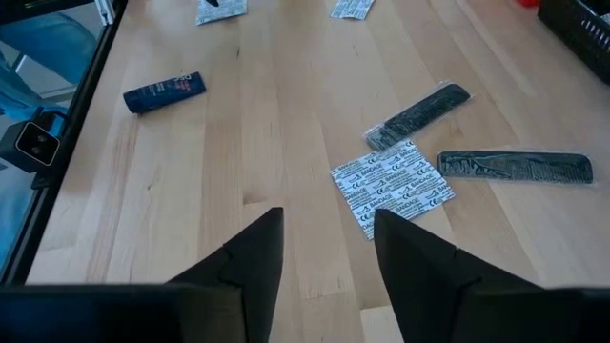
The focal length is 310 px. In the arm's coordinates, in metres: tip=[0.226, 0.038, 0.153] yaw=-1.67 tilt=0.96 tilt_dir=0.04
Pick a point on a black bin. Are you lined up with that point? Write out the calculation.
Black bin: pixel (570, 17)
Spot straight below the gripper: (357, 306)
Error right in the image ≈ 0.256 m
Error up in the image ≈ 0.277 m
Image right, in the arm's axes = (cos(yaw), sin(yaw)) = (cos(-1.67), sin(-1.67)) = (-0.099, -0.995)
Image up, in the arm's axes = (-sin(yaw), cos(yaw)) = (0.995, -0.099)
Move = error right · image right + error up · image up = 0.256 · (-0.099, -0.995) + 0.277 · (0.995, -0.099) = (0.250, -0.282) m
New position = tip + move = (0.226, 0.038) + (0.250, -0.282) = (0.476, -0.244) m
Length of the move = √(0.250² + (-0.282)²) = 0.377 m
Lined up (within 0.02 m)? 0.377 ≥ 0.02, so no
